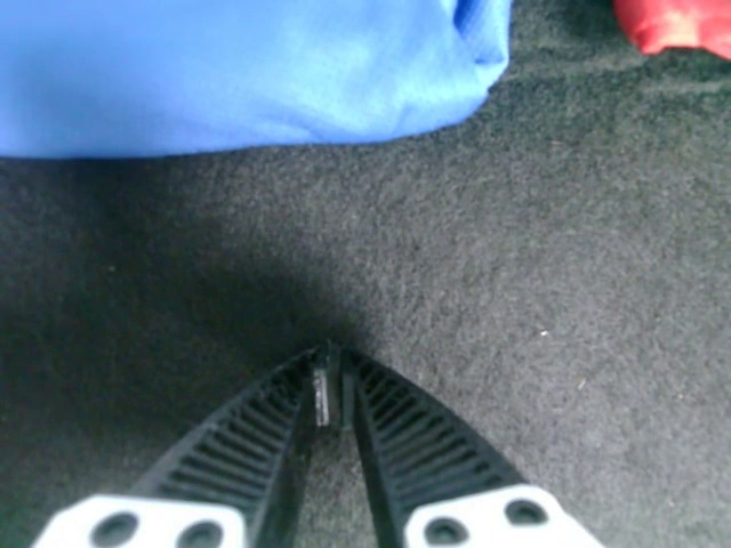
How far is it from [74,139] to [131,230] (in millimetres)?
24

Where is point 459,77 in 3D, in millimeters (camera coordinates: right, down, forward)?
(21, -39, 107)

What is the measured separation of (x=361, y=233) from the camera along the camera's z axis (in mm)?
123

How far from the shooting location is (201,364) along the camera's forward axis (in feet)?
0.413

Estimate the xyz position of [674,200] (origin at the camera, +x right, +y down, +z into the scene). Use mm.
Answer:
(73, -15, 121)

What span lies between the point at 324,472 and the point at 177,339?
0.157ft

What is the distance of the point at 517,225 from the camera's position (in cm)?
12.2

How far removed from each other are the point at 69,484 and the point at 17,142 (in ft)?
0.268

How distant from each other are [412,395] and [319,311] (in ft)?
0.107

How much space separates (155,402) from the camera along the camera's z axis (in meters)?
0.127

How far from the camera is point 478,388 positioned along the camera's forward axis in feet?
0.408

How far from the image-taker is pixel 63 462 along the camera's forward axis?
0.418ft

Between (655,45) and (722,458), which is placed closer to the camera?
(655,45)

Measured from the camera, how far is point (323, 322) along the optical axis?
0.409 feet

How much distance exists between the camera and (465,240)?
0.402 ft

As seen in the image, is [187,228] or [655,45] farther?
[187,228]

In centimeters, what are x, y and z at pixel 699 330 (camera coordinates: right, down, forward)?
(8.0, 1.5, 12.3)

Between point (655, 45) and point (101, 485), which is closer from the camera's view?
point (655, 45)

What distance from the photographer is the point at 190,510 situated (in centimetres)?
7.6

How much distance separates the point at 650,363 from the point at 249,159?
10.6 cm
